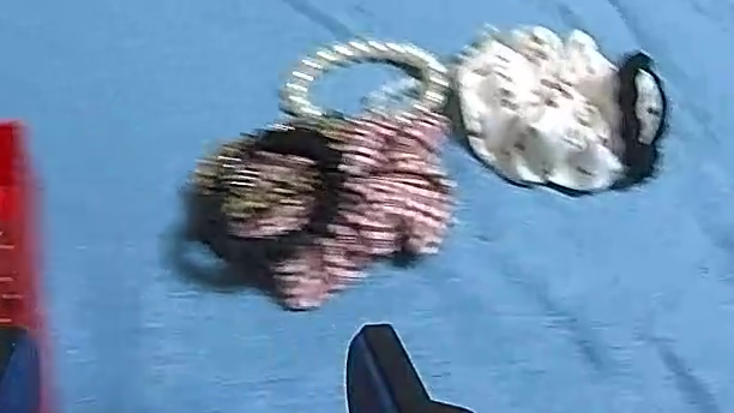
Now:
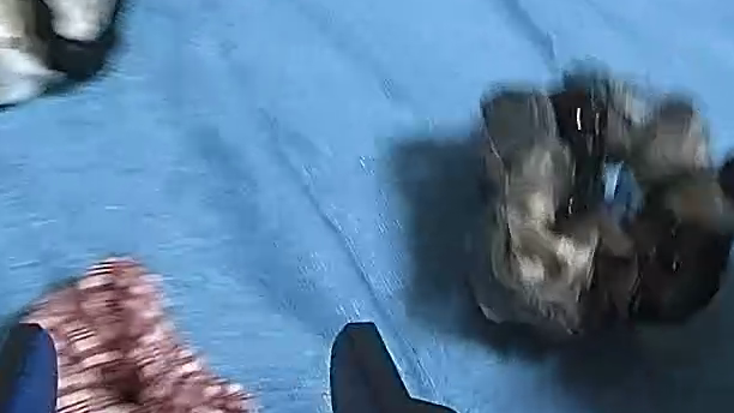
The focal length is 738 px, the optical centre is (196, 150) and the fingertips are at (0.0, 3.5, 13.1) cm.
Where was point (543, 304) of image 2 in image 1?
out of view
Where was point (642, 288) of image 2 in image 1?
out of view
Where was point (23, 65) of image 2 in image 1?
[610, 161]
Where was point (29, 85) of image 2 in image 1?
[607, 178]
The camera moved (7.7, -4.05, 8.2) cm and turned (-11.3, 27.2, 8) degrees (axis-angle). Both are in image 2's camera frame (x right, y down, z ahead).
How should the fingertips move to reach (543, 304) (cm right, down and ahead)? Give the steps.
Same point in image 1: out of view, so can't triangulate
Depth ≈ 19.2 cm
Right of the camera ≈ 10.0 cm
Down from the camera ≈ 4.4 cm
Offset = (right, down, depth) - fingertips = (10.0, 4.4, 19.2) - (0.0, 3.5, 13.1) = (10.0, 0.9, 6.1) cm
If I closed now, would that point be between the fingertips? no
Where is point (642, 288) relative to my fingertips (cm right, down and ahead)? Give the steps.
Same point in image 1: out of view, so can't triangulate
Depth ≈ 19.3 cm
Right of the camera ≈ 13.6 cm
Down from the camera ≈ 4.2 cm
Offset = (right, down, depth) - fingertips = (13.6, 4.2, 19.3) - (0.0, 3.5, 13.1) = (13.6, 0.7, 6.2) cm
If I closed now, would that point be between the fingertips? no
